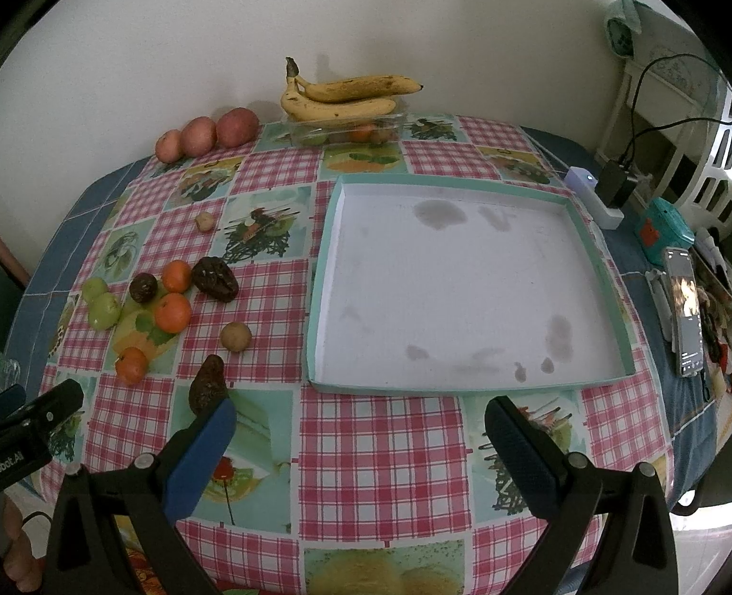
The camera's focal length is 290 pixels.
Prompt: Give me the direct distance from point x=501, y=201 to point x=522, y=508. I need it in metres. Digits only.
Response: 0.328

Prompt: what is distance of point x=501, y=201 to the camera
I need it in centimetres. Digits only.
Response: 32.2

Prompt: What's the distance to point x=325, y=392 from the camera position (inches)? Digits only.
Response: 8.1

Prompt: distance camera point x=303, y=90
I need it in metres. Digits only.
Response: 0.371

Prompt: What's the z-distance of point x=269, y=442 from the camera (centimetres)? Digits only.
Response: 19.5

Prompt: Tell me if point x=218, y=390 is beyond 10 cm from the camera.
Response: yes

